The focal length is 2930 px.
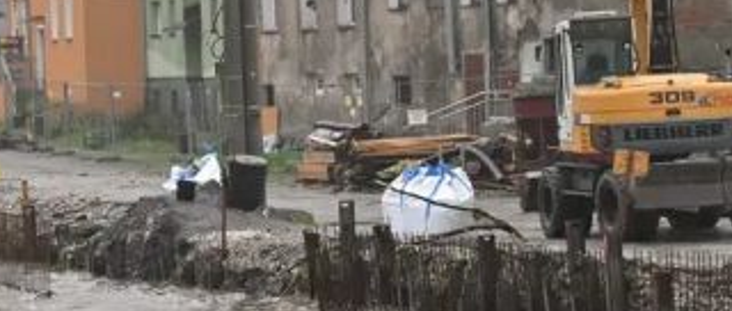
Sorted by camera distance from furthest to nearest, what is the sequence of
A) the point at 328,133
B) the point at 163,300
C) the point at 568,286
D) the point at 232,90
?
1. the point at 328,133
2. the point at 232,90
3. the point at 163,300
4. the point at 568,286

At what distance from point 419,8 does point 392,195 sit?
30.7 m

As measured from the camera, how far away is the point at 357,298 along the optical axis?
2914 cm

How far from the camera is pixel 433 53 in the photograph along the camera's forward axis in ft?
214

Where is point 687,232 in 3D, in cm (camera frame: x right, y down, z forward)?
(396, 94, 3637)

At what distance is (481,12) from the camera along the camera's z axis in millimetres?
63178

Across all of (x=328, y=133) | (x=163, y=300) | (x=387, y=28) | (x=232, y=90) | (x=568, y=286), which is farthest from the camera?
(x=387, y=28)

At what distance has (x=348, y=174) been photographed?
172 feet

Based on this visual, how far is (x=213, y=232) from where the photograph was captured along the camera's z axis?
1409 inches

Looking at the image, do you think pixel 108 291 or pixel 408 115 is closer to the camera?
pixel 108 291

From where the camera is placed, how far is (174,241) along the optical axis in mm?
35933

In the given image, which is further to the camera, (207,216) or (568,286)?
(207,216)

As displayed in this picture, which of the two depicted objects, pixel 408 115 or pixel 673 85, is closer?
pixel 673 85

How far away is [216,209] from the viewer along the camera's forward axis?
37.5 meters

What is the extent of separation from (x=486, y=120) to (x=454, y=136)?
16.5 feet

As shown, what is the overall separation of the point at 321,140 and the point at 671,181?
20.7 meters

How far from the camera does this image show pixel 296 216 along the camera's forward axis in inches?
1591

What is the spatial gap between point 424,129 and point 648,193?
1063 inches

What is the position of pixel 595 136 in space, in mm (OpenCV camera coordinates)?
(2740, -234, 35123)

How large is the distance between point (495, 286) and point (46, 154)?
47.7 m

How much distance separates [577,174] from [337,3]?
35133 mm

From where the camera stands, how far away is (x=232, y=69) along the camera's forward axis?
40878 millimetres

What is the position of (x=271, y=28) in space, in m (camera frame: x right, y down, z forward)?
(-2.43, -3.26, 75.04)
